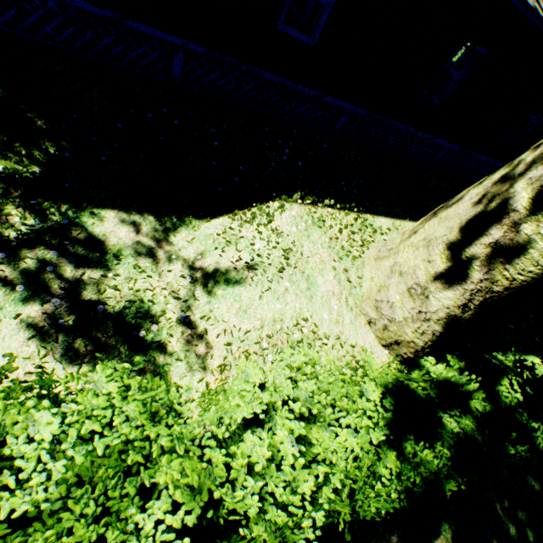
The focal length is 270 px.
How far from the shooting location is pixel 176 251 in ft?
14.7

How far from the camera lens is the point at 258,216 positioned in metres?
5.01

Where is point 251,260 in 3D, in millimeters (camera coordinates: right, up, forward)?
(-321, 171, 4375)

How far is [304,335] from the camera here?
4055mm

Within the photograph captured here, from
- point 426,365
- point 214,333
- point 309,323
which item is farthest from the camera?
point 309,323

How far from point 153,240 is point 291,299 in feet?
7.95

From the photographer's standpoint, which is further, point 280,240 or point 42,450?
point 280,240

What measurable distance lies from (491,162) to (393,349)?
12114 millimetres

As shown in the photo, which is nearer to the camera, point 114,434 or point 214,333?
point 114,434

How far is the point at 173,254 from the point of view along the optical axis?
4.43 meters

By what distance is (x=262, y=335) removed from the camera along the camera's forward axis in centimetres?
389

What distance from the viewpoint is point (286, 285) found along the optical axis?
4422mm

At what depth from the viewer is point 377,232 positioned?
6297 mm

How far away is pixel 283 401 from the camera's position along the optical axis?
2.28 m

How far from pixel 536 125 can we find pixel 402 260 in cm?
1133

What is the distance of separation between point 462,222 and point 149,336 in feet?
15.6

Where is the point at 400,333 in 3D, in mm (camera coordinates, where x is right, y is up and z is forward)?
(2027, -964, 4254)

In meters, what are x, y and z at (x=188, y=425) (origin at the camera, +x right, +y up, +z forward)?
(-0.56, -1.04, 1.83)

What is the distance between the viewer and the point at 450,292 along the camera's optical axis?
3.93 meters

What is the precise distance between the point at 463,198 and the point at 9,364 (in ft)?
18.3

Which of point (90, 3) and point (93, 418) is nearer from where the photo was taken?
point (93, 418)

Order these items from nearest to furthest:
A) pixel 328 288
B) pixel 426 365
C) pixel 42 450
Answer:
1. pixel 42 450
2. pixel 426 365
3. pixel 328 288

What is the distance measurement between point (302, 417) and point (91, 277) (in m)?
3.30
